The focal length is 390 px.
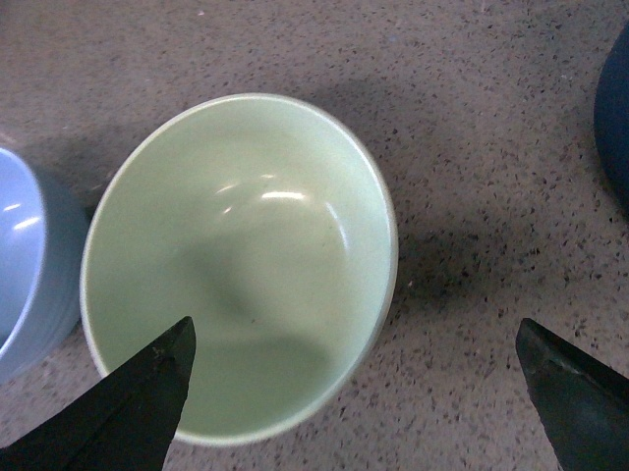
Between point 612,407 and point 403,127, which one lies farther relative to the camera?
point 403,127

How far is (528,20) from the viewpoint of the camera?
0.588ft

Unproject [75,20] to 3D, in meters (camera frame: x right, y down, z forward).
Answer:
(-0.168, -0.154, 0.271)

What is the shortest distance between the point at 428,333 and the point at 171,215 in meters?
0.12

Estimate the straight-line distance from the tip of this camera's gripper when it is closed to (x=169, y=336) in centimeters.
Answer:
4.3

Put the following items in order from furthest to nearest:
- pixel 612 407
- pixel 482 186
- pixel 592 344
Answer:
pixel 482 186 > pixel 592 344 > pixel 612 407

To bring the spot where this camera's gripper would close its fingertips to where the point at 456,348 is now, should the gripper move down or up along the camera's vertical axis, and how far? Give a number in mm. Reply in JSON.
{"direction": "down", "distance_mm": 22}

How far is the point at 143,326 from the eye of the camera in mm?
171

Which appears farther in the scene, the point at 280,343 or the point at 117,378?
the point at 280,343

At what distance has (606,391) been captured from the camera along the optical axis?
0.07 meters

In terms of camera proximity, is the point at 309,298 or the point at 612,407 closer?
the point at 612,407

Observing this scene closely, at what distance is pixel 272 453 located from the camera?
17.4 cm

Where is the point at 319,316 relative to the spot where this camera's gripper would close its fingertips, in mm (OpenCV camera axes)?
(-6, 12, 77)

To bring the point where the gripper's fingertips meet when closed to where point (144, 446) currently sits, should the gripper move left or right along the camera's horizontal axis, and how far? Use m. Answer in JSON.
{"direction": "left", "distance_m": 0.042}

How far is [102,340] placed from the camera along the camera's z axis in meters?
0.15

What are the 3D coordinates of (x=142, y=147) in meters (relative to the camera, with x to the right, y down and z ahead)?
(-0.067, -0.036, 0.151)

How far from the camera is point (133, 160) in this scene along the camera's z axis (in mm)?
152

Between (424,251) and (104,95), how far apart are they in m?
0.22

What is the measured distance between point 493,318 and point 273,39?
0.18 metres

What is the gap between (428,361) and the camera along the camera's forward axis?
6.38 inches

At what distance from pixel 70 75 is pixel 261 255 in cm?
19.7

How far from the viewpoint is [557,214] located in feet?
0.52

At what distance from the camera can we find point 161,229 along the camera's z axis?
17.8 centimetres

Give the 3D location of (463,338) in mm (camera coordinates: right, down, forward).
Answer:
(61, 40, 160)

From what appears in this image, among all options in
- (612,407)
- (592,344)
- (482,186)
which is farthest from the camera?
(482,186)

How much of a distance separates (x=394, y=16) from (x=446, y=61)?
0.128ft

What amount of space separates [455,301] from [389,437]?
6.2 centimetres
